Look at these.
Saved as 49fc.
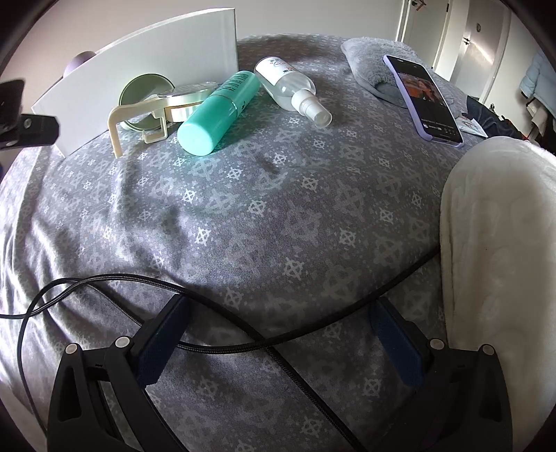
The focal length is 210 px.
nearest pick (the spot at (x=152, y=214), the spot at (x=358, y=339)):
the spot at (x=358, y=339)
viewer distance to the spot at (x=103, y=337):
10.6 centimetres
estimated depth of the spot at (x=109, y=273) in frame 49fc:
12.5 centimetres
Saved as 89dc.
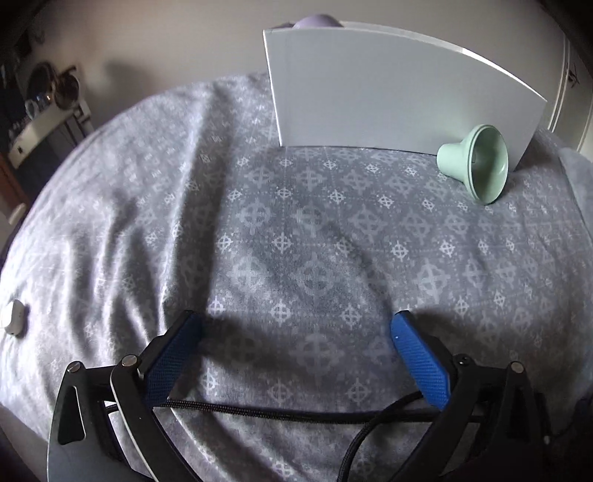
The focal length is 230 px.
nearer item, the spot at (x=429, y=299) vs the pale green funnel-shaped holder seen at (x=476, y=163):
the spot at (x=429, y=299)
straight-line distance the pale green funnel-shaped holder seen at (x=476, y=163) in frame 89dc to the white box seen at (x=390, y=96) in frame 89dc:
9.6 centimetres
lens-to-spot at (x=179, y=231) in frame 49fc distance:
13.9 centimetres
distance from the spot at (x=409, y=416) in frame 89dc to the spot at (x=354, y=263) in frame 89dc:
8.5 centimetres
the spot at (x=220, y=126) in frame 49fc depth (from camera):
15.5 centimetres
